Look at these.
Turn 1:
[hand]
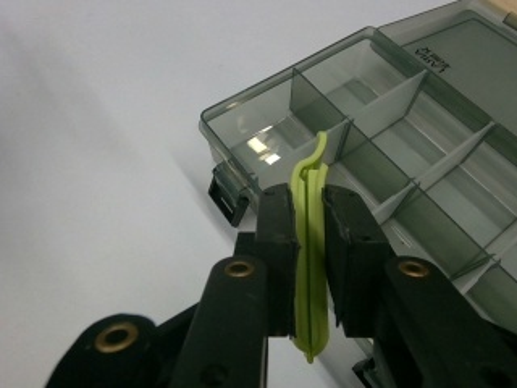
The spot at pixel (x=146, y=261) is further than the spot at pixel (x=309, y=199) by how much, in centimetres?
10.4cm.
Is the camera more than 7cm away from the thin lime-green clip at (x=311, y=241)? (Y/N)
Y.
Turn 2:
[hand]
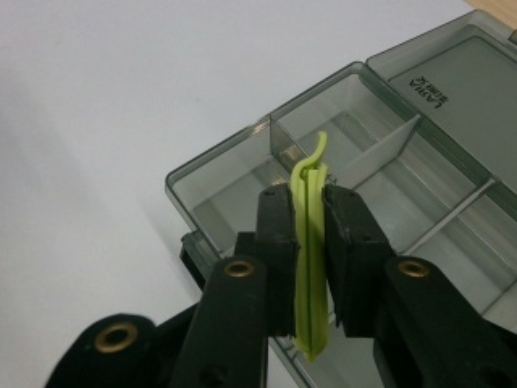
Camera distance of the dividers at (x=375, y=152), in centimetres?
17.9cm.
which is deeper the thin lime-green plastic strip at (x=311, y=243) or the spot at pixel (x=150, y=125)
The spot at pixel (x=150, y=125).
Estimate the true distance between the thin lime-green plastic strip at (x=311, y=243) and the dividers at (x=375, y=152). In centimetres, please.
10.8cm.
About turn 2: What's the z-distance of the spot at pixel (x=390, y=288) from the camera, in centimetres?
6.4cm.
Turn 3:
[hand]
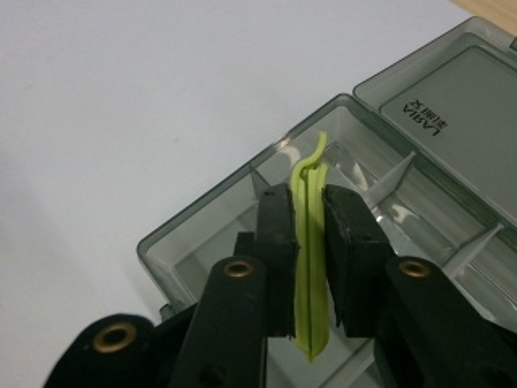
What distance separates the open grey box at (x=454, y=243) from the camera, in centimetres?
18.1cm.
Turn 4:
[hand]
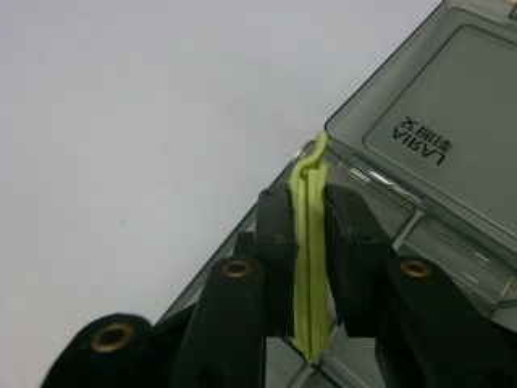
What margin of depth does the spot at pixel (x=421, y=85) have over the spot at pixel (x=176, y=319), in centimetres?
9.7cm.
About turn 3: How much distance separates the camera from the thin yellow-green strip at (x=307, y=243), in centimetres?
9.0cm.
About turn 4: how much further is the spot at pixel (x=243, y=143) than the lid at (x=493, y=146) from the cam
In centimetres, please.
3.8cm.
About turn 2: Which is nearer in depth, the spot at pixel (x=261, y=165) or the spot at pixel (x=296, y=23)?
The spot at pixel (x=261, y=165).
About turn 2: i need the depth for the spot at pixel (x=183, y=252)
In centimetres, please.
18.1cm.
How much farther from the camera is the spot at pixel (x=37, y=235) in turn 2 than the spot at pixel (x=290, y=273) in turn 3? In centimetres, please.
13.2cm.
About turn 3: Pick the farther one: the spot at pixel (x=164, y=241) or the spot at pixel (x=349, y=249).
The spot at pixel (x=164, y=241).
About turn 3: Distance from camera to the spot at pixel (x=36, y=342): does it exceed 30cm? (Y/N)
N.
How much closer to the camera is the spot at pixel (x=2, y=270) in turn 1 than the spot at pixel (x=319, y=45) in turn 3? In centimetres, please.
5.9cm.
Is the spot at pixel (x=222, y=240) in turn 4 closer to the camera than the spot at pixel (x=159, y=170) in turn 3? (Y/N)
Y.
